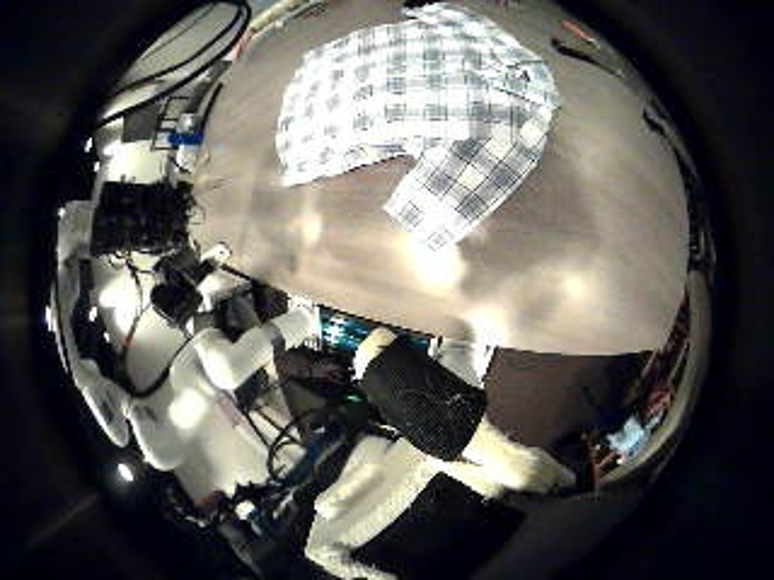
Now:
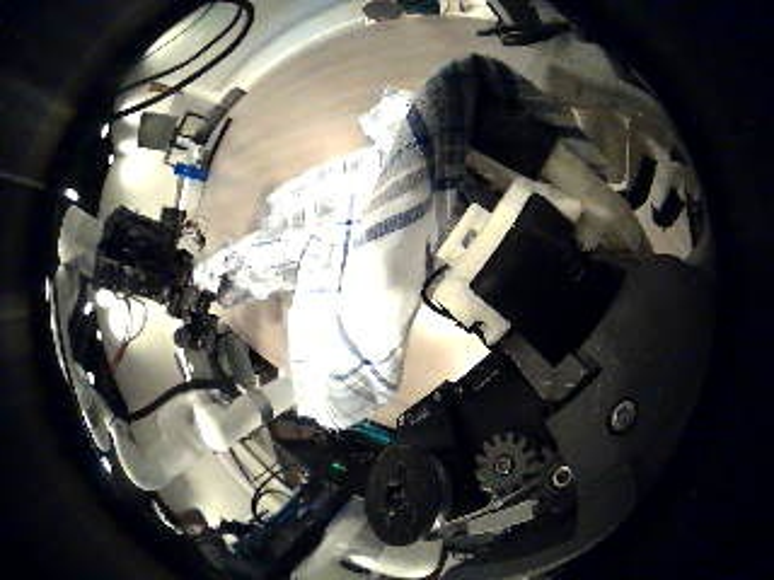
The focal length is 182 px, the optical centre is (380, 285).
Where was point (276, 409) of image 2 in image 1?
[289, 339]
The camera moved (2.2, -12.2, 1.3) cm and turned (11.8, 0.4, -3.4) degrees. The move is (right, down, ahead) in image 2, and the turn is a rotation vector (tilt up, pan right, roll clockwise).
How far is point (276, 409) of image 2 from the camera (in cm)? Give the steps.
Match in image 1: (289, 339)
Lens distortion: too large to triangulate
Depth ≈ 39.2 cm
